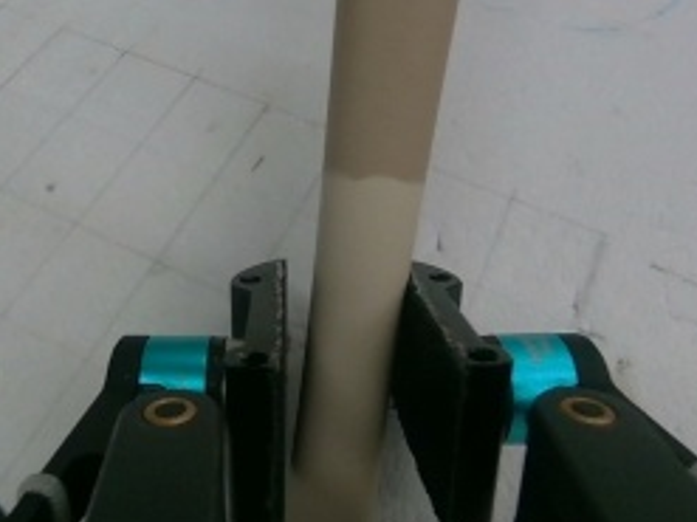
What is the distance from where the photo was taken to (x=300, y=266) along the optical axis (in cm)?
12.0

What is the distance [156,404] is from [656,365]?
94 mm

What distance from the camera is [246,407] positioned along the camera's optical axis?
0.228 feet

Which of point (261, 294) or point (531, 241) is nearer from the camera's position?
point (261, 294)

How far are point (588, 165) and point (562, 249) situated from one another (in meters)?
0.025

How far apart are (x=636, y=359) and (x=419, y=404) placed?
0.057 metres

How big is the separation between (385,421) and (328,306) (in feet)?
0.059

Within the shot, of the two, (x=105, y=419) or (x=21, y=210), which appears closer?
(x=105, y=419)

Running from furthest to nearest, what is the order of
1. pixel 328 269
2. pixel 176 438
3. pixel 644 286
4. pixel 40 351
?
pixel 644 286
pixel 40 351
pixel 328 269
pixel 176 438

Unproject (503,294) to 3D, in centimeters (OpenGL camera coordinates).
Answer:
(3.0, -0.7, -12.3)

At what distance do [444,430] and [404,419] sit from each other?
0.041 feet

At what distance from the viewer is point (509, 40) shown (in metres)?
0.163

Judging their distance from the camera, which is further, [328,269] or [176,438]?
[328,269]

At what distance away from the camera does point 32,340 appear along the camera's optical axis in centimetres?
10.6

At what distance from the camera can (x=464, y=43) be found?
160 millimetres

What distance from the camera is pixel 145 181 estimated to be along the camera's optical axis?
128 mm

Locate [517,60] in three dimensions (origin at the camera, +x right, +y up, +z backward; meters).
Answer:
(0.041, 0.049, -0.159)

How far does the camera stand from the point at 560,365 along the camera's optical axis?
79 millimetres

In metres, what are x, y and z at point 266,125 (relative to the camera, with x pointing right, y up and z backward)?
(-0.019, 0.031, -0.139)

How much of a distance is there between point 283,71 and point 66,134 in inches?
2.08

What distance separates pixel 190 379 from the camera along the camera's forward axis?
0.077 meters

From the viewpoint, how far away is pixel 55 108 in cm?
13.6

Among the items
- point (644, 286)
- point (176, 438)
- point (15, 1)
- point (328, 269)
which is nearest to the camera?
point (176, 438)
